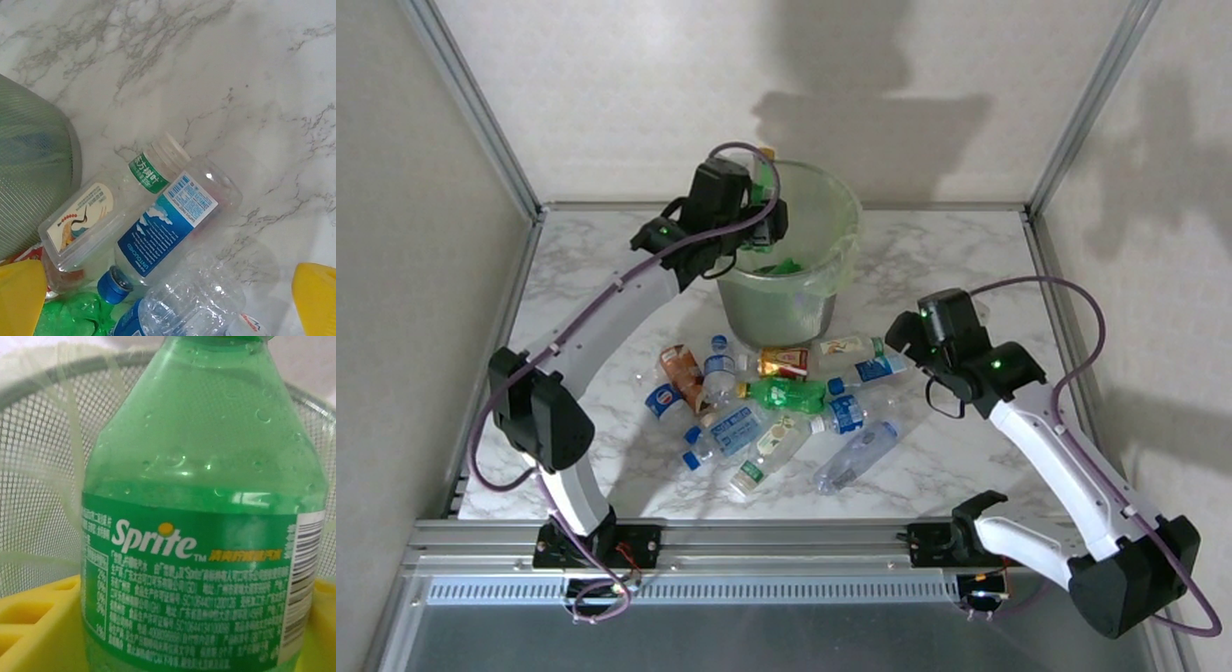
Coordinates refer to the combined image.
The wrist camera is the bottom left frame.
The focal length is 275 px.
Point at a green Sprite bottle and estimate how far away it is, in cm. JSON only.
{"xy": [205, 512], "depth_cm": 5.3}
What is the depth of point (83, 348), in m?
0.138
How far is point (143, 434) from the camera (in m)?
0.063
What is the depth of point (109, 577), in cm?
5.9
